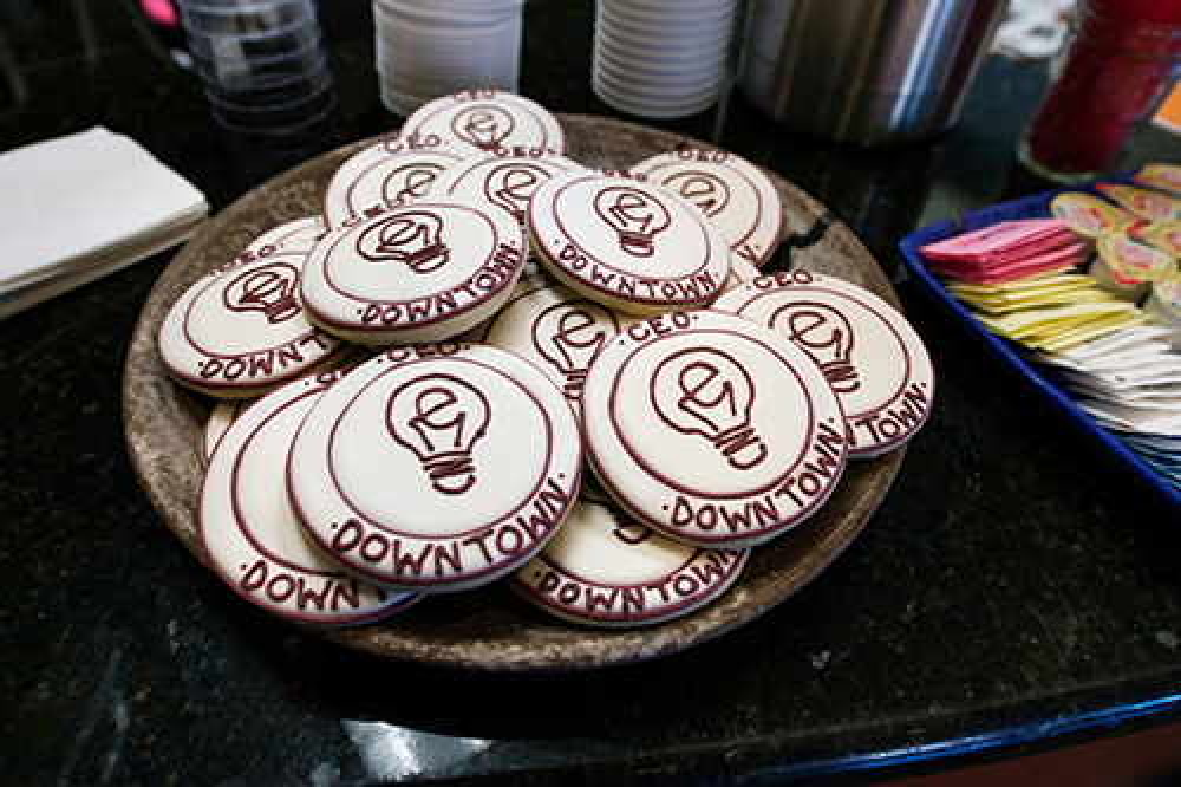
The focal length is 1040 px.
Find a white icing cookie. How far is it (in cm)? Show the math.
Pixel: (438, 466)
Endpoints: (291, 495), (579, 438)
Apparent size = sqrt((579 - 291)^2 + (495 - 438)^2) = 294 px
Real size: about 8.4 cm
Distance = focal length * real size / apparent size = 1040 * 8.4 / 294 = 29.7 cm
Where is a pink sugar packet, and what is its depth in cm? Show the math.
Pixel: (1007, 251)
Endpoints: (924, 261), (1085, 242)
Apparent size = sqrt((1085 - 924)^2 + (261 - 242)^2) = 162 px
Real size: about 6.7 cm
Distance = focal length * real size / apparent size = 1040 * 6.7 / 162 = 43.0 cm
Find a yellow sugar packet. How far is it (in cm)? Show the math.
Pixel: (1035, 298)
Endpoints: (960, 298), (1106, 294)
Apparent size = sqrt((1106 - 960)^2 + (298 - 294)^2) = 146 px
Real size: about 5.8 cm
Distance = focal length * real size / apparent size = 1040 * 5.8 / 146 = 41.3 cm
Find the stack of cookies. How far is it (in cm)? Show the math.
Pixel: (527, 381)
Endpoints: (180, 381), (924, 353)
Apparent size = sqrt((924 - 180)^2 + (381 - 353)^2) = 745 px
Real size: about 23.3 cm
Distance = focal length * real size / apparent size = 1040 * 23.3 / 745 = 32.5 cm
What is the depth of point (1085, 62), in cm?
47.7
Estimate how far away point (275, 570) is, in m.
0.288
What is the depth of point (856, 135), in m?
0.529
